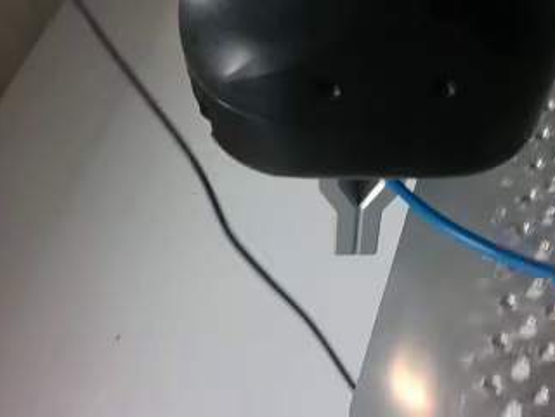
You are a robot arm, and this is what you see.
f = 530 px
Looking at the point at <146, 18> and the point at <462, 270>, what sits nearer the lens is the point at <462, 270>.
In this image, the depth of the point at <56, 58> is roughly 2.26 m.
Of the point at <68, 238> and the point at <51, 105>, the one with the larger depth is the point at <51, 105>.
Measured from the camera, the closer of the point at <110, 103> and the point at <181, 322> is the point at <181, 322>.
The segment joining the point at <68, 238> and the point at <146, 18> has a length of 0.95 m.
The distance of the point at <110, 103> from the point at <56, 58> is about 0.54 m.
